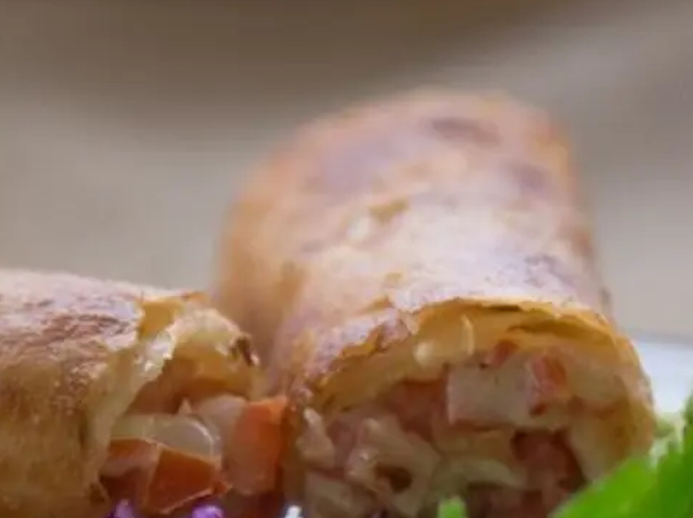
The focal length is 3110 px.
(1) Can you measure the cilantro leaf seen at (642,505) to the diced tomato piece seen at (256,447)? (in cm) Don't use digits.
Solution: Eight centimetres
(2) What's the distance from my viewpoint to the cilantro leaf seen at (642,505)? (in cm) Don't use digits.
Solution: Twenty-nine centimetres
